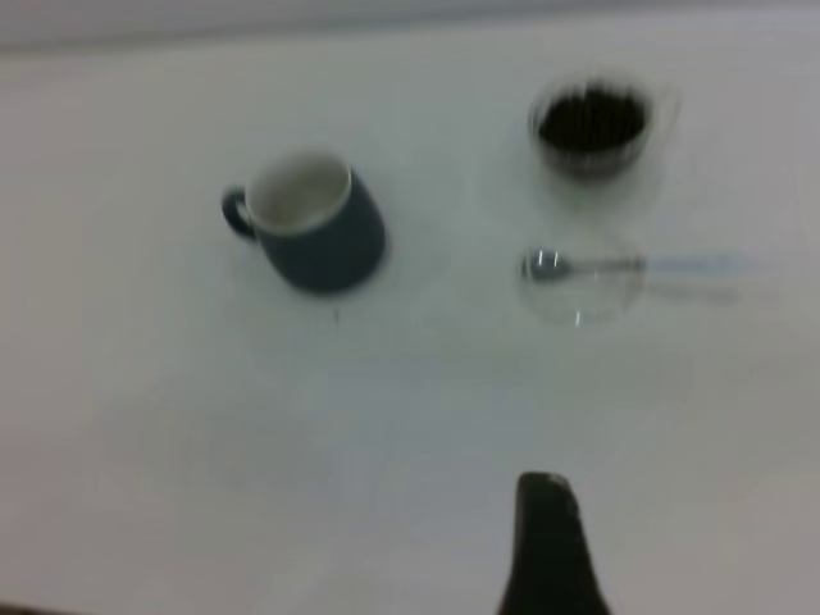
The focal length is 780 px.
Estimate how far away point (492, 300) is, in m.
0.573
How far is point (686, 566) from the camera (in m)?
0.451
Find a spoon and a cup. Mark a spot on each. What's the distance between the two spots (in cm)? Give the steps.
Spoon: at (545, 265), depth: about 57.4 cm
Cup: at (311, 214), depth: about 59.0 cm
Gap across the image: about 17.8 cm
Depth gap = 59.0 - 57.4 = 1.6 cm
Distance = sqrt(gap across the image^2 + depth gap^2) = sqrt(17.8^2 + 1.6^2) = 17.9 cm
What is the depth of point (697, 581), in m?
0.447
